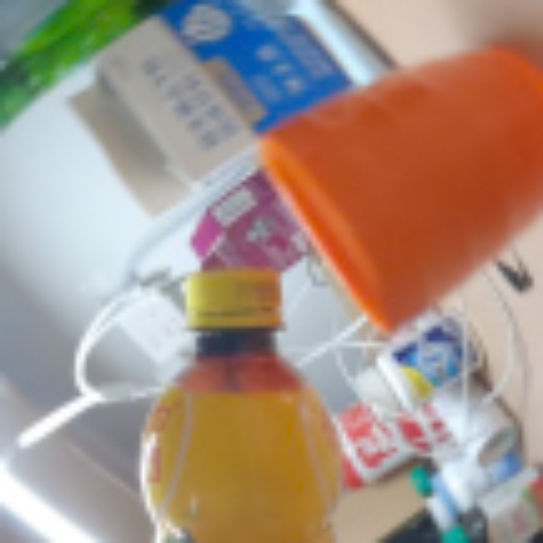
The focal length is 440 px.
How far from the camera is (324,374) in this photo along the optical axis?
67.5 cm

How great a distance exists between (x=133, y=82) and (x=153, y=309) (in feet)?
1.239

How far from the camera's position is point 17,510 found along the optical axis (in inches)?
11.75

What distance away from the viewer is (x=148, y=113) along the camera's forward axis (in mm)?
258

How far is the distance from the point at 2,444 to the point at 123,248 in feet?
0.956

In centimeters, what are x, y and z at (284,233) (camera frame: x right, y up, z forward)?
(1.1, 3.3, 37.9)

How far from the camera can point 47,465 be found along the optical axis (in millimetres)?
440

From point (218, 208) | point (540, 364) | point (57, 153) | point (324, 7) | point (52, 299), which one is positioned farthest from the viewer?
point (52, 299)

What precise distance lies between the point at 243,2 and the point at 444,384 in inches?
13.33

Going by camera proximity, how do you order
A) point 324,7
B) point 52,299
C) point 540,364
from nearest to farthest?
point 324,7
point 540,364
point 52,299

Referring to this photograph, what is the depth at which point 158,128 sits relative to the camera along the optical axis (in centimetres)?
25.9

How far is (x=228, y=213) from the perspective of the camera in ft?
1.102

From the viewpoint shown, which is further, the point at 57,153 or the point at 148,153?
the point at 57,153

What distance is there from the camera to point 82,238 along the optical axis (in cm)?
54.3

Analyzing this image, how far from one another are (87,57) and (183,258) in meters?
0.329

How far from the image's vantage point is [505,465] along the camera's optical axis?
0.358 metres

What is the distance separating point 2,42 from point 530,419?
46.0 cm

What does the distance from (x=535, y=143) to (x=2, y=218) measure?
0.584m

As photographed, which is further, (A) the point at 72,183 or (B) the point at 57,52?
(A) the point at 72,183

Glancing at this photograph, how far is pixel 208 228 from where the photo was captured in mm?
341

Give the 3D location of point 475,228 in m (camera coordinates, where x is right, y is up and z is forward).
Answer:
(0.057, 0.014, 0.114)

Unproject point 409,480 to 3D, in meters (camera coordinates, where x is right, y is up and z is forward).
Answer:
(0.186, -0.262, 0.505)

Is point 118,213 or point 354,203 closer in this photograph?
point 354,203
